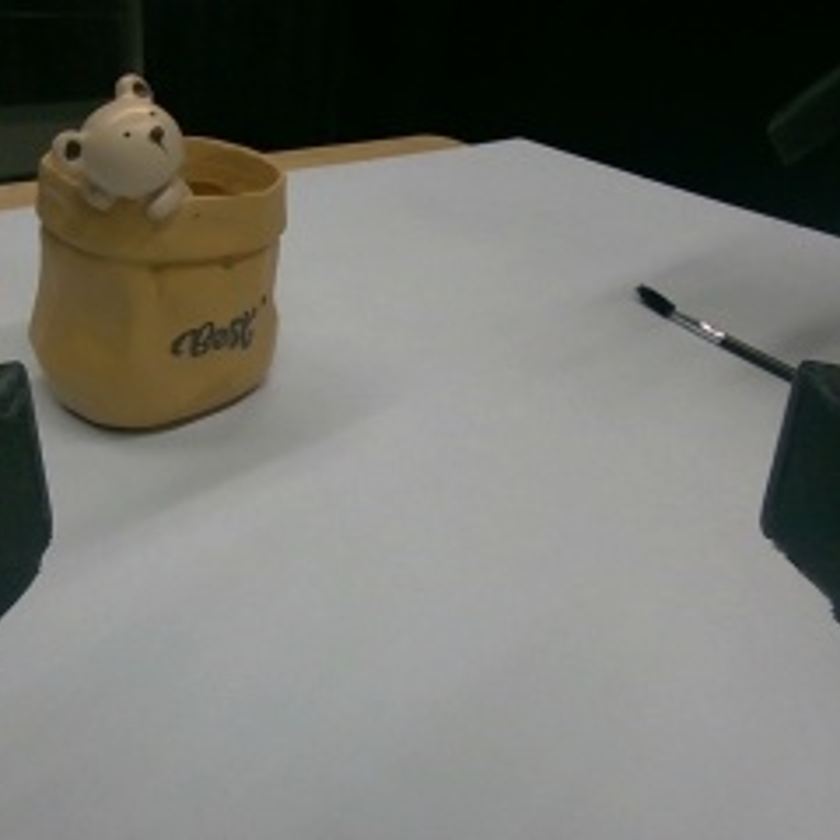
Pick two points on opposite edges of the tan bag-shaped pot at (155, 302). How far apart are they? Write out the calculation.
Real size ≈ 7.2 cm
Opposite edges: (41, 277), (272, 288)
Size in the image = √((272 - 41)² + (288 - 277)²) = 231 px
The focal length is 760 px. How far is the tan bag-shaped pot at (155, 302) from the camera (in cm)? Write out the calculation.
Depth = focal length × real size / size in the image = 760 × 7.2 / 231 = 23.7 cm
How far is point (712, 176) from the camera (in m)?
1.04
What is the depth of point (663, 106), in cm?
108.3
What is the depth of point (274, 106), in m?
2.60
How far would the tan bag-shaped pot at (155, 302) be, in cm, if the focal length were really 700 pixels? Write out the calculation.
Depth = focal length × real size / size in the image = 700 × 7.2 / 231 = 21.8 cm
